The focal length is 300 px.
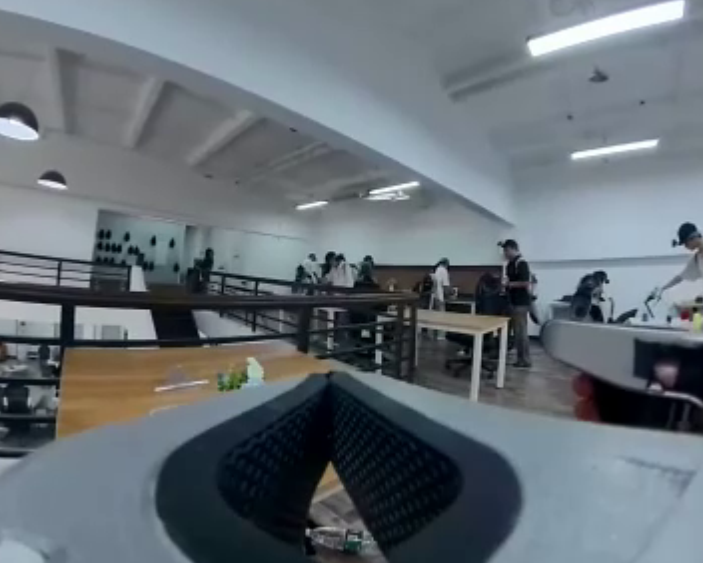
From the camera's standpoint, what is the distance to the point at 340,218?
7.740m

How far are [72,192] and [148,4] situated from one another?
584.7 centimetres

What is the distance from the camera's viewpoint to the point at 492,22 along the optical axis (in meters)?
2.281

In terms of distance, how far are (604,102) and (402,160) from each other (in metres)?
3.535

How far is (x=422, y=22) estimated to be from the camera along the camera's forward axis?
239.8 centimetres

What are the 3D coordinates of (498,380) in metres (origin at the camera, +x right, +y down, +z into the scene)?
(1.646, 1.152, 3.264)

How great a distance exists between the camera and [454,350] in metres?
4.935

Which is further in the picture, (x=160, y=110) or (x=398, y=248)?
(x=398, y=248)

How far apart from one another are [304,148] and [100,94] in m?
3.826

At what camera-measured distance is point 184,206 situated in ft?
20.932

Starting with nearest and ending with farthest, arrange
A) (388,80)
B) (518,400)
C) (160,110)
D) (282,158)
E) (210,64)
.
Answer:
1. (210,64)
2. (388,80)
3. (518,400)
4. (160,110)
5. (282,158)

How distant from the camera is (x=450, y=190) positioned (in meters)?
3.443

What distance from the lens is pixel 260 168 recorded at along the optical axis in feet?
21.028

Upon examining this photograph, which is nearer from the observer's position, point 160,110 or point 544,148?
point 160,110

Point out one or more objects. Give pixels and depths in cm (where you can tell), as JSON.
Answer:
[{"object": "table", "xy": [108, 390], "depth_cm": 75.5}, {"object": "flower", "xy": [236, 372]}]

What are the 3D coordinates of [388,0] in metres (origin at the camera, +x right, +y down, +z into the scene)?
(0.402, -2.666, 2.135)

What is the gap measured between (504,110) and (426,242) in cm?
334.7

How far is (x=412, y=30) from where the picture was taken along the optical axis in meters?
2.524
